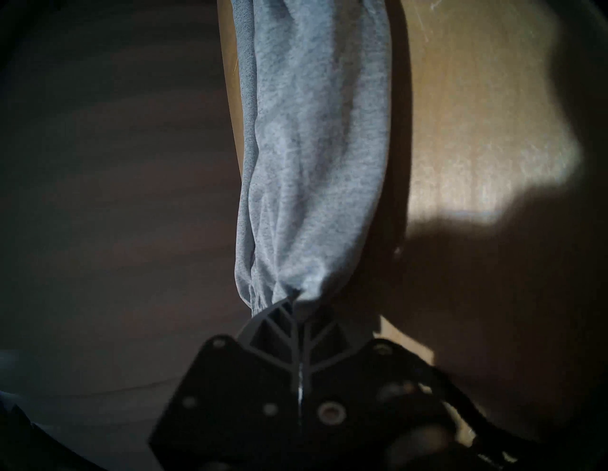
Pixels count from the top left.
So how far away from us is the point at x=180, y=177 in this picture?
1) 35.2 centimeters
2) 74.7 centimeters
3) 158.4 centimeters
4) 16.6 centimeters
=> 2) 74.7 centimeters
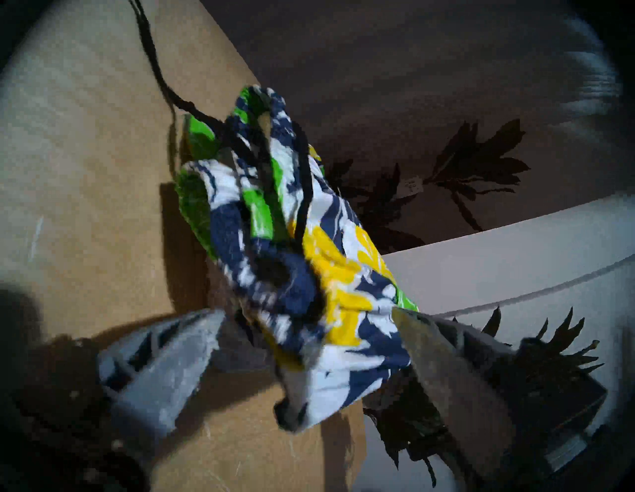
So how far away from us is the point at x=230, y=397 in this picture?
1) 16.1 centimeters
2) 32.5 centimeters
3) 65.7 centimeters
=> 1) 16.1 centimeters
